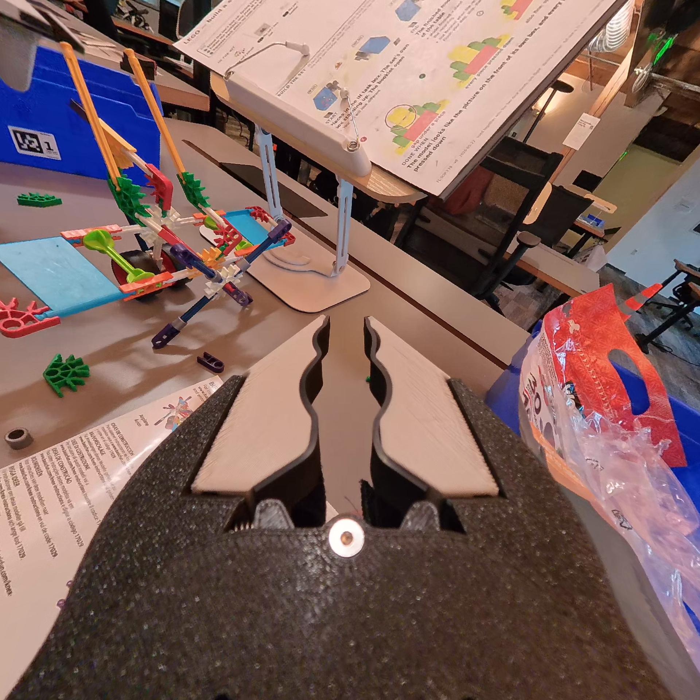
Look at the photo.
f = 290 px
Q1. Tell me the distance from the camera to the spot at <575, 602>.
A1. 47 millimetres

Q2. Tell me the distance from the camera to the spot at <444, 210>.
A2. 1339 millimetres

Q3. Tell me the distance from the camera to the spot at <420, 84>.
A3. 287 millimetres

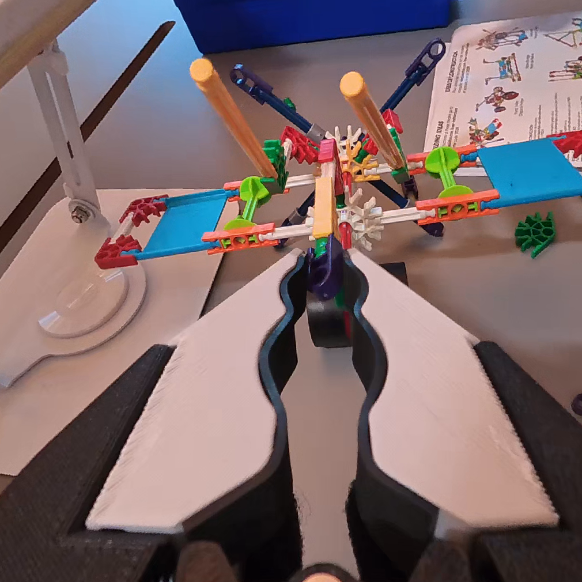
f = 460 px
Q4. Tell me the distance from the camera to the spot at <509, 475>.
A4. 65 millimetres

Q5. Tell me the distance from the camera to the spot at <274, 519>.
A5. 73 millimetres

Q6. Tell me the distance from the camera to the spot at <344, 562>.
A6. 203 millimetres

